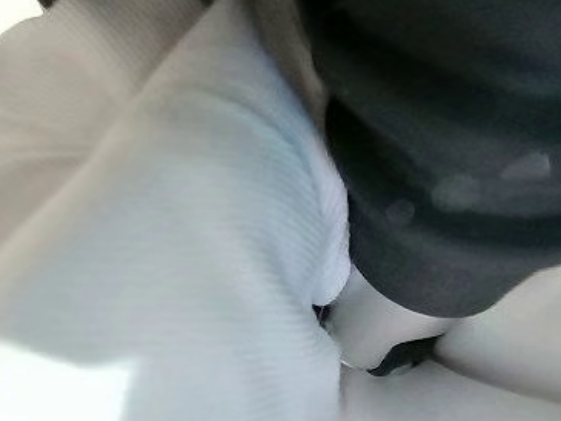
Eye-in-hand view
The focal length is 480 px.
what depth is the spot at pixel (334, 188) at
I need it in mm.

68 millimetres

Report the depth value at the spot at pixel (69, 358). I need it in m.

0.051 metres

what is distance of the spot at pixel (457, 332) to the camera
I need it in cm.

8.6 centimetres

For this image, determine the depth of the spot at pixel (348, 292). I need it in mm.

75 millimetres

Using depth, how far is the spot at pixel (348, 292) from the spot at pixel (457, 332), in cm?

2.5 centimetres

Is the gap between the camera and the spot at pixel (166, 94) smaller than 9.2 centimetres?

yep

